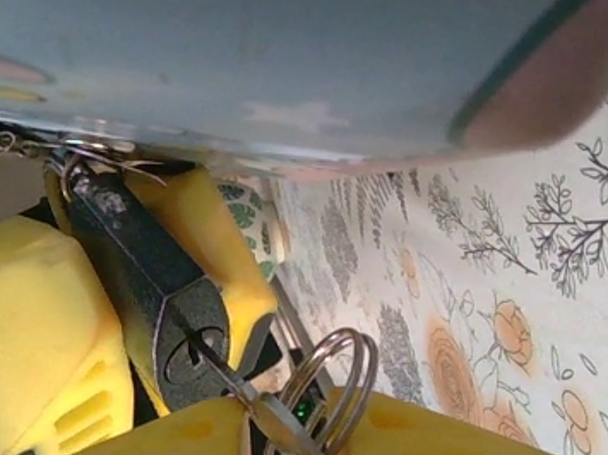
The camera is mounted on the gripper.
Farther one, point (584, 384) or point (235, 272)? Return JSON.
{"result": "point (584, 384)"}
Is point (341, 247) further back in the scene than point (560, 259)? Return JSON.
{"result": true}
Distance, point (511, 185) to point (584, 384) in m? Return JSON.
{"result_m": 0.044}
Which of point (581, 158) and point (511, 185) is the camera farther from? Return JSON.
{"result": "point (511, 185)"}
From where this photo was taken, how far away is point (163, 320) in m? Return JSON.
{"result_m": 0.095}
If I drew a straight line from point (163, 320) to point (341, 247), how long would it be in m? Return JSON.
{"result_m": 0.250}
